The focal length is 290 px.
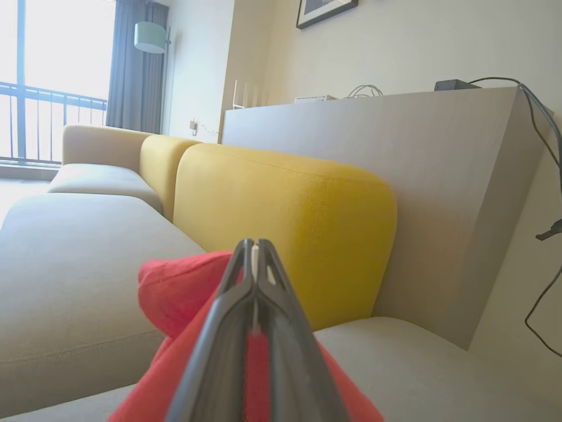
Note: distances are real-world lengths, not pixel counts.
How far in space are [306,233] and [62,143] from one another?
220.9 centimetres

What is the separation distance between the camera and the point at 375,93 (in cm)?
107.0

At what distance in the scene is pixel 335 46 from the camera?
48.68 inches

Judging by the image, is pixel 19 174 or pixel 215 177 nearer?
pixel 215 177

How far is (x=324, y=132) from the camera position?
1.030m

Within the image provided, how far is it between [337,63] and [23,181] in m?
2.847

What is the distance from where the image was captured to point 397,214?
0.797 meters

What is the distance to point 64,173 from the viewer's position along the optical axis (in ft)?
5.266

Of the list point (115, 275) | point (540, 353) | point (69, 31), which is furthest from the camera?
point (69, 31)

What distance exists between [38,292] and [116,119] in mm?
2720

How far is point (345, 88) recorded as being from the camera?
1193 millimetres

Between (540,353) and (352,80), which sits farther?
(352,80)

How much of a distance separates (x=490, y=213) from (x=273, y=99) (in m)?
1.247

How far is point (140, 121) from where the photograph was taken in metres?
2.819

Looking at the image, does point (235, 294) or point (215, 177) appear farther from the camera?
point (215, 177)

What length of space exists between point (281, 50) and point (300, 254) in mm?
1340

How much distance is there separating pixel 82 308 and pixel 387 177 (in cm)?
78.8

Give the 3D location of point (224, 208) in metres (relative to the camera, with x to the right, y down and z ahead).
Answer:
(-0.191, -0.009, 0.951)

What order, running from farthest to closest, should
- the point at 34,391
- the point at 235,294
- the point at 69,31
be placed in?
the point at 69,31 → the point at 34,391 → the point at 235,294

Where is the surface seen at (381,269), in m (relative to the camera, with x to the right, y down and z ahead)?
(0.259, 0.152, 0.777)

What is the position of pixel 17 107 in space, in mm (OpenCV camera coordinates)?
(-2383, -939, 2279)

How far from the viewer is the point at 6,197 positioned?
1.911 meters

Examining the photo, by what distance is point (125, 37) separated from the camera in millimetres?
2555
